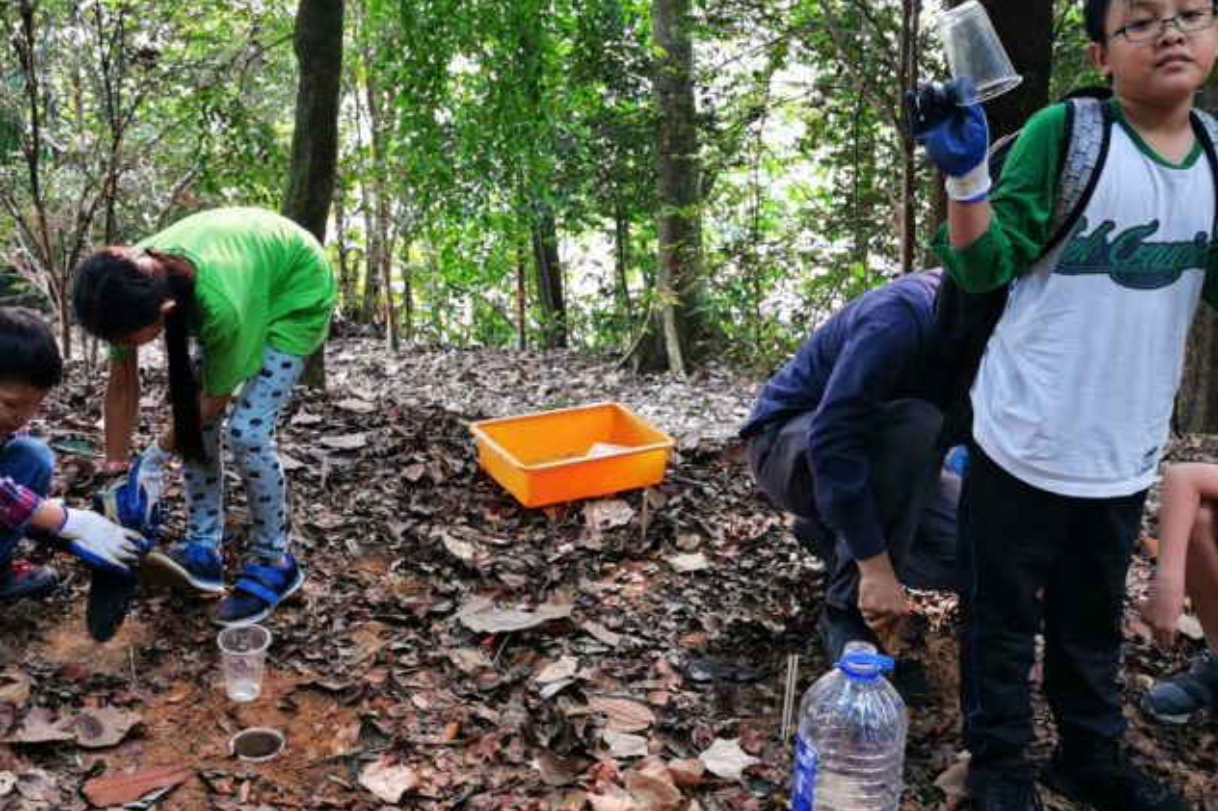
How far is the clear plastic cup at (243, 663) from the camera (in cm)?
273.2
